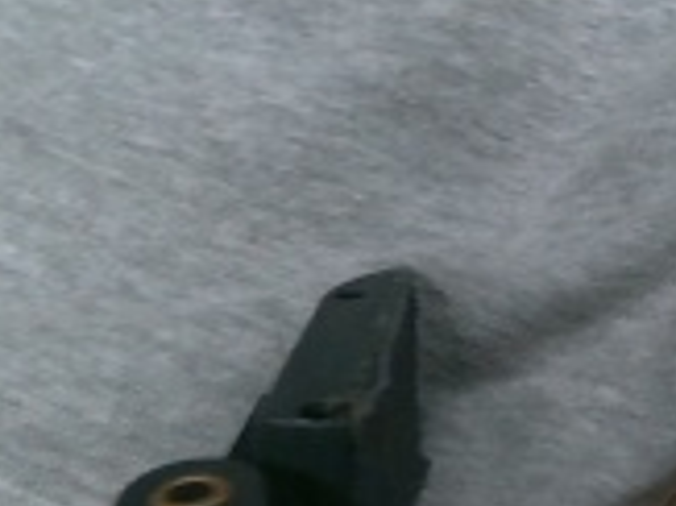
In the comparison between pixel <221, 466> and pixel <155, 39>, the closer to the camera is pixel <221, 466>.
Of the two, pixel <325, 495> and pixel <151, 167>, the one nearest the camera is pixel <325, 495>.
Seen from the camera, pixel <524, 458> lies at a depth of 0.09m.
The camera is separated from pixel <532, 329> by 0.09m.
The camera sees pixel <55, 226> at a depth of 0.11m.
